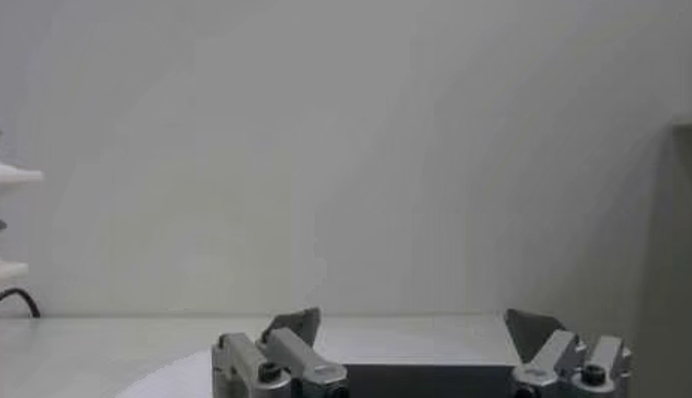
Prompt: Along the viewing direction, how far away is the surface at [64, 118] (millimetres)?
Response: 651 millimetres

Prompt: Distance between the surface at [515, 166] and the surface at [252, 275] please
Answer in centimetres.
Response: 38.5 centimetres

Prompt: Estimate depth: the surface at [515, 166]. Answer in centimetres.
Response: 65.6 centimetres

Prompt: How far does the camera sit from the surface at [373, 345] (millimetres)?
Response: 555 millimetres

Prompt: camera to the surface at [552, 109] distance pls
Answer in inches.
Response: 25.7 inches

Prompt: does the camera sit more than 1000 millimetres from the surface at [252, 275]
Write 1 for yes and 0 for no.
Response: 0

